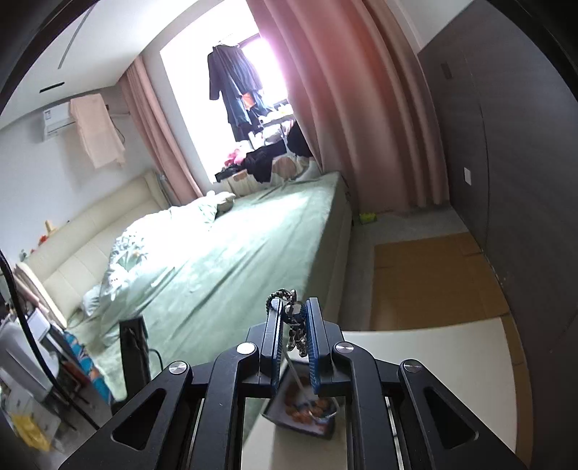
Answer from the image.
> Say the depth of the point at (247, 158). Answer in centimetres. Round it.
183
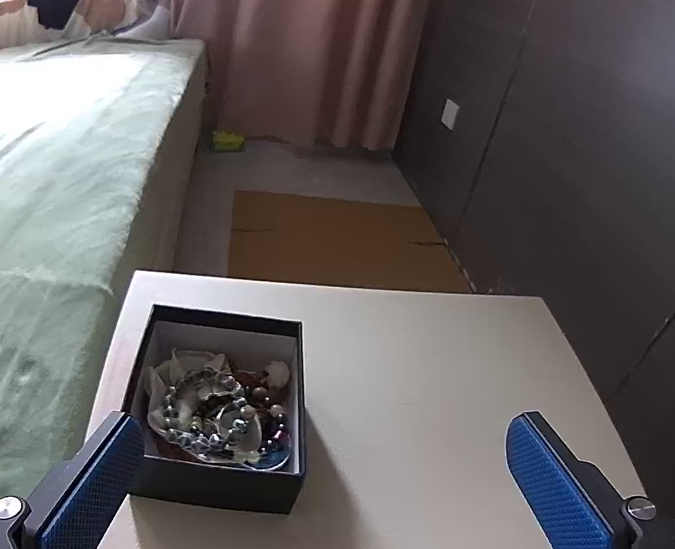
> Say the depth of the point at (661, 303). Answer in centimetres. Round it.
57
